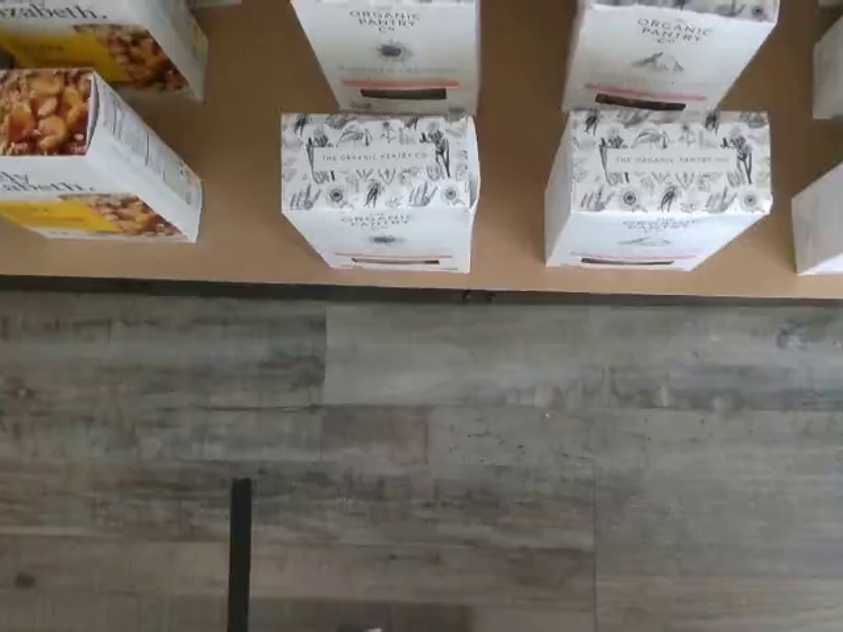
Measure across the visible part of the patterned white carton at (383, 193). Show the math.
Physical size ≈ 12.3 cm
Edge pixels: (282, 192), (479, 194)
Size in the image = √((479 − 282)² + (194 − 192)²) = 197 px
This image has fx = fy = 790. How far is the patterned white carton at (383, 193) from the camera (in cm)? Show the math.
Depth = focal length × physical size ÷ size in the image = 790 × 12.3 ÷ 197 = 49.3 cm
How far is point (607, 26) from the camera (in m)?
0.53
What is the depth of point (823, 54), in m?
0.65
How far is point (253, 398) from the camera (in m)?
0.74
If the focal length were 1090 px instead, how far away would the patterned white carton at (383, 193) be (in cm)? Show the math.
Depth = focal length × physical size ÷ size in the image = 1090 × 12.3 ÷ 197 = 68.1 cm
